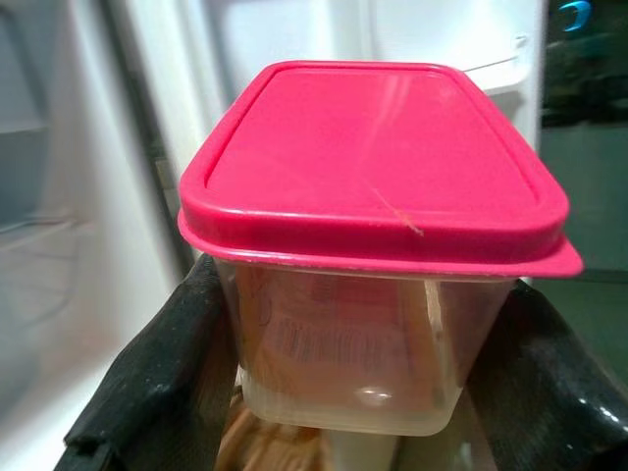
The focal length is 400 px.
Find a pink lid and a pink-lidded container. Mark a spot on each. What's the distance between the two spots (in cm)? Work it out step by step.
Pink lid: at (349, 166), depth ≈ 6.9 cm
Pink-lidded container: at (369, 206), depth ≈ 5.9 cm
Gap in the image plane ≈ 0.8 cm
Depth gap = 6.9 - 5.9 = 1.0 cm
Total distance = sqrt(gap in the image plane^2 + depth gap^2) = sqrt(0.8^2 + 1.0^2) = 1.3 cm
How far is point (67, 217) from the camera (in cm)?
45.8
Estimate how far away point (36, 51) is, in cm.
35.7
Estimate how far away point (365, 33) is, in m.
0.321
